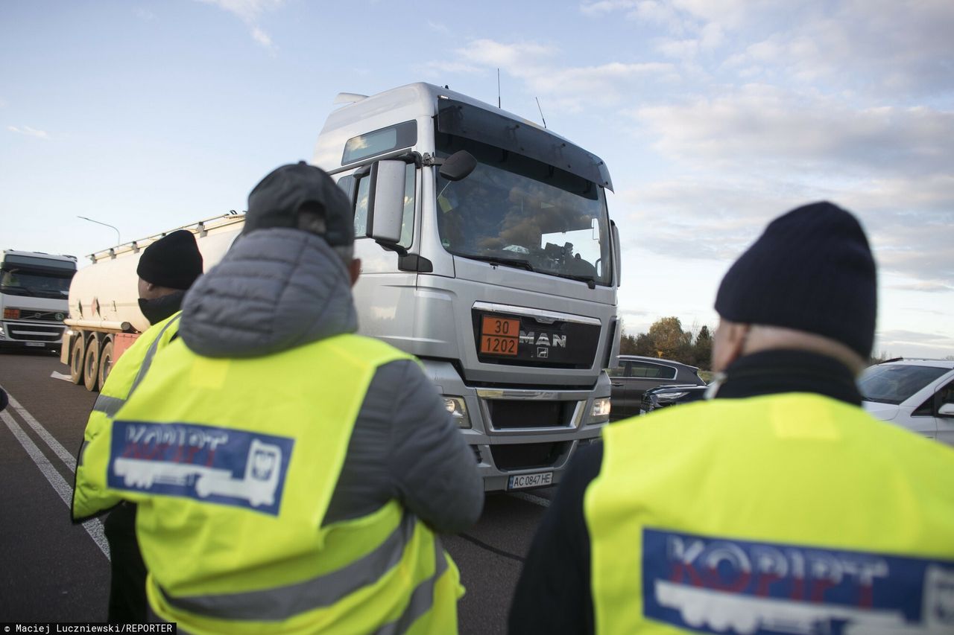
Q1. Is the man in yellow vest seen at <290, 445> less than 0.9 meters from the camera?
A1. No

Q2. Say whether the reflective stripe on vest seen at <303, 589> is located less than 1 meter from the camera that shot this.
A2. No

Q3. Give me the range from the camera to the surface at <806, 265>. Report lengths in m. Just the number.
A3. 1.24

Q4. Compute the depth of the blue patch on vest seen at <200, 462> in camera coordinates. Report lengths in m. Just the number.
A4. 1.49

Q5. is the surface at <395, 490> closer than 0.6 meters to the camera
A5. No

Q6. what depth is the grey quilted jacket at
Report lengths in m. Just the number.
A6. 1.48

